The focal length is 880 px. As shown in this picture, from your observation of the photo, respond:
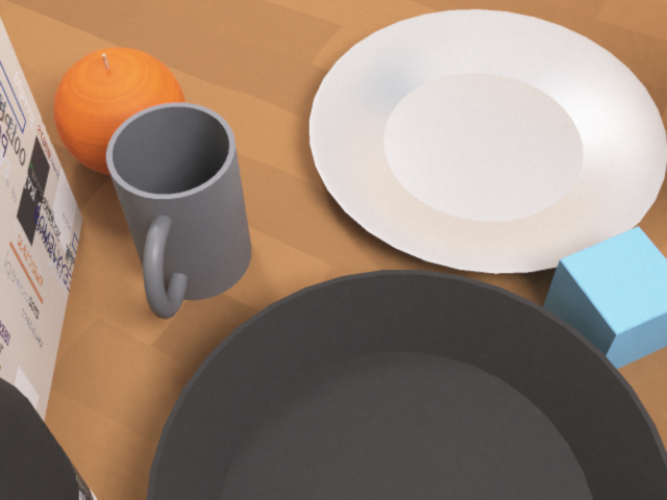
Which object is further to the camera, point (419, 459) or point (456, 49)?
point (456, 49)

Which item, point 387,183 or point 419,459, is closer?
point 419,459

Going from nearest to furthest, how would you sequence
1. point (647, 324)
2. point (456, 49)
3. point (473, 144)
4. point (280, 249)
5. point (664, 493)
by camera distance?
point (664, 493), point (647, 324), point (280, 249), point (473, 144), point (456, 49)

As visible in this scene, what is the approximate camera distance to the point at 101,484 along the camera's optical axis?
44.7cm

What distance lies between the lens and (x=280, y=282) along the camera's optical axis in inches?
20.31

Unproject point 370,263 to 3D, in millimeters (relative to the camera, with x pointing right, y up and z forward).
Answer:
(22, -8, 523)

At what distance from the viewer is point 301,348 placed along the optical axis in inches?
18.44

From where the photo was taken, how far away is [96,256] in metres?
0.528

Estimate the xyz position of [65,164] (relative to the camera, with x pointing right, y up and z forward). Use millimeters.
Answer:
(-174, 56, 571)

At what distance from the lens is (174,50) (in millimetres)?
632

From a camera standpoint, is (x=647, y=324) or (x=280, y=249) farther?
(x=280, y=249)

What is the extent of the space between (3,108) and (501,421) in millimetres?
293

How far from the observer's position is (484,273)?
1.698 feet

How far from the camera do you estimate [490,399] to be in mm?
467

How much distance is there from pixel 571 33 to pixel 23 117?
0.369m

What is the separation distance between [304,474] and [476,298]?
5.00 inches

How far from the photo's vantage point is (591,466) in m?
0.439

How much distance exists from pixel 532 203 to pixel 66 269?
28.2 cm

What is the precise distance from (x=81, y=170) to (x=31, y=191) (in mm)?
116

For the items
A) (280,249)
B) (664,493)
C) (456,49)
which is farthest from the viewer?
(456,49)

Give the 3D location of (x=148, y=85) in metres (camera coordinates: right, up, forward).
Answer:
(-0.109, 0.096, 0.517)

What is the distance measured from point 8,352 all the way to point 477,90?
1.143ft

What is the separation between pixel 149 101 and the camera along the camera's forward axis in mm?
515
